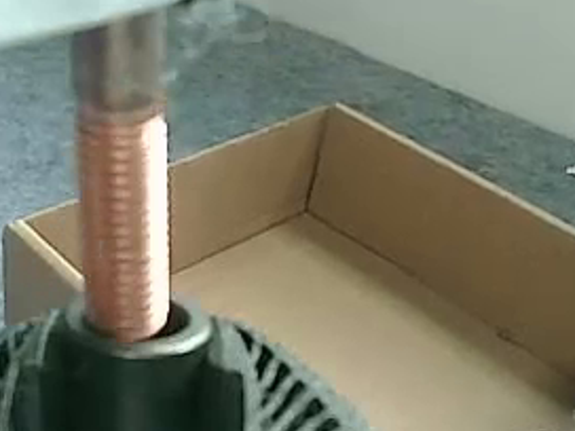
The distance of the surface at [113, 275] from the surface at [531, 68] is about 42.2 centimetres.
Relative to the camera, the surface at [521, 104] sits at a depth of 50.5 centimetres.
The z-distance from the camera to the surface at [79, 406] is 11.2 centimetres.
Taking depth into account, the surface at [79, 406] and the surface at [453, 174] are 25.1 centimetres apart.
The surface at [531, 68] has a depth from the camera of 49.5 centimetres.
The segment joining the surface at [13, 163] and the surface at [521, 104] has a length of 26.2 centimetres.
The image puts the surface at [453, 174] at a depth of 34.5 centimetres.
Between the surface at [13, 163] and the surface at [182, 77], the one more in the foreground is the surface at [13, 163].
